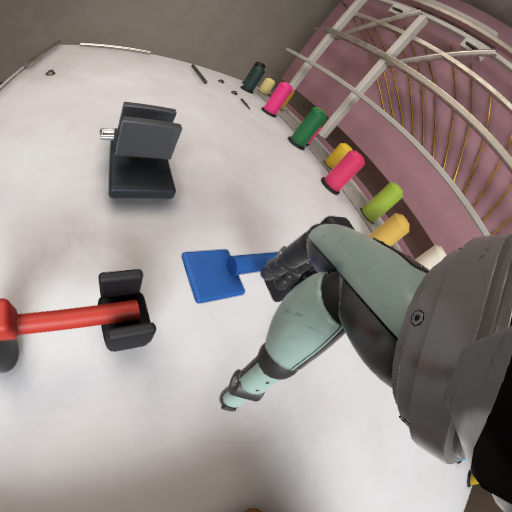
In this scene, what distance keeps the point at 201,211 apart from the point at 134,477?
1.673ft

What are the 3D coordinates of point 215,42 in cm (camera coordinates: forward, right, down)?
(218.4, -53.5, -281.9)

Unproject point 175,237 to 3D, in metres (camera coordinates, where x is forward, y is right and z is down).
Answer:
(0.436, -0.155, -0.036)

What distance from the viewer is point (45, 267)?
0.266 meters

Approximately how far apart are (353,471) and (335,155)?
1271 millimetres

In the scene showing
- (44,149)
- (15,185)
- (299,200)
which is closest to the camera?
(15,185)

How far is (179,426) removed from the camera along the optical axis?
256mm

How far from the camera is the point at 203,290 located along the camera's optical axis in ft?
0.691

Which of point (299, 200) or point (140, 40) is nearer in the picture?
point (299, 200)

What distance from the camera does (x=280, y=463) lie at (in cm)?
28.0

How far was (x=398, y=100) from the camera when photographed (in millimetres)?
1357

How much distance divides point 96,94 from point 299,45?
11.528ft

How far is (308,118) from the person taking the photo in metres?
1.010

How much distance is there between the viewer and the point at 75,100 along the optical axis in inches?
19.45

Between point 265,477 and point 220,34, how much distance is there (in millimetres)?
3757

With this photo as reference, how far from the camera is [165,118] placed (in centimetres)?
42.3

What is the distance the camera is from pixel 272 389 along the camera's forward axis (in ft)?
1.180

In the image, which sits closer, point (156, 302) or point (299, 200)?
point (156, 302)

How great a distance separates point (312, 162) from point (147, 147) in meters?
0.898

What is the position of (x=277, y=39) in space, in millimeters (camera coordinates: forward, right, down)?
(2379, 310, -3117)

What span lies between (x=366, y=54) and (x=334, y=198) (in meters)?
1.834

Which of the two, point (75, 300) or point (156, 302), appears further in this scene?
point (156, 302)

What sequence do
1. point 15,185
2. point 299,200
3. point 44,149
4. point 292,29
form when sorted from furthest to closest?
point 292,29 > point 299,200 > point 44,149 > point 15,185
